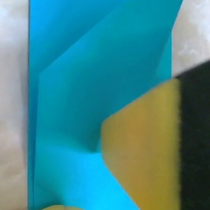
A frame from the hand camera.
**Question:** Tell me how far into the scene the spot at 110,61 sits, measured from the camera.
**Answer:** about 0.114 m

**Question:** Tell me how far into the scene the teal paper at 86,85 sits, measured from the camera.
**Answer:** about 0.103 m

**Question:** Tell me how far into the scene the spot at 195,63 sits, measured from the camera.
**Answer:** about 0.178 m

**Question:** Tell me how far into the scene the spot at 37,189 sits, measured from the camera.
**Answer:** about 0.084 m

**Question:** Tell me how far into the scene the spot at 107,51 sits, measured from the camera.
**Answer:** about 0.113 m

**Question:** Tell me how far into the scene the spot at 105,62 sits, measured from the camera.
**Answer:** about 0.112 m

